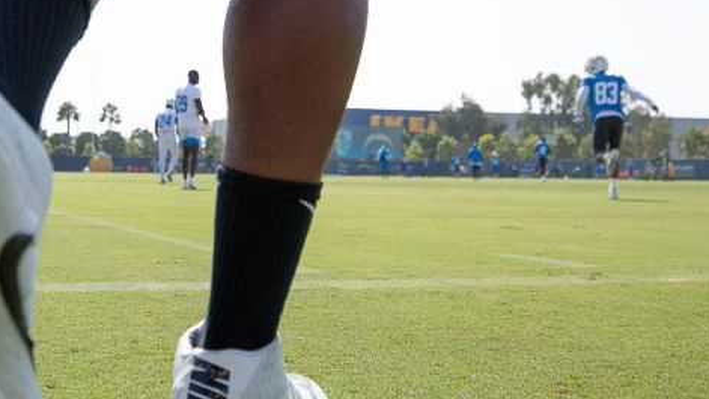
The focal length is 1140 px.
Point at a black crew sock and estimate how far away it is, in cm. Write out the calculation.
Location: (255, 256)
Opposite edges: (234, 348), (270, 178)
Size in the image = √((270 − 234)² + (348 − 178)²) = 174 px
Physical size ≈ 16.2 cm
Depth = focal length × physical size / size in the image = 1140 × 16.2 / 174 = 106.1 cm
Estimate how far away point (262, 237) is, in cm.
105.7
